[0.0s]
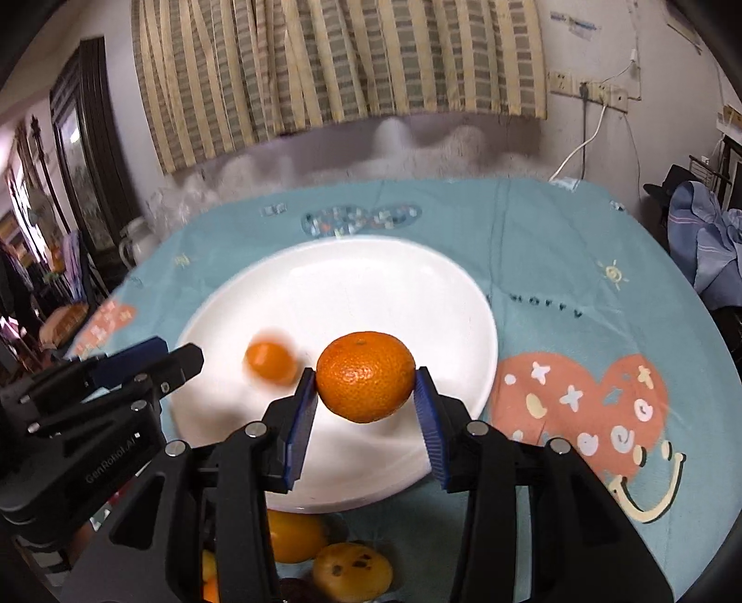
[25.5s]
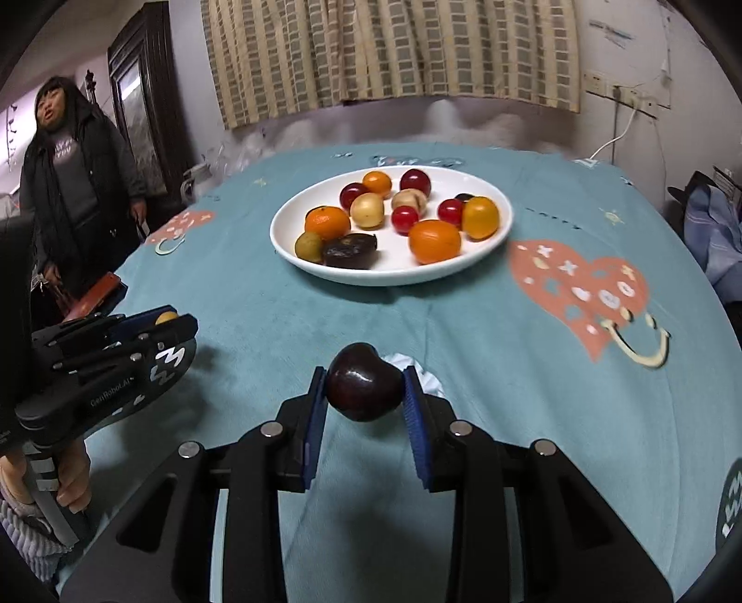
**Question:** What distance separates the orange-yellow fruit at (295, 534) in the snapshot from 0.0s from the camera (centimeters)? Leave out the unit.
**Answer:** 10.2

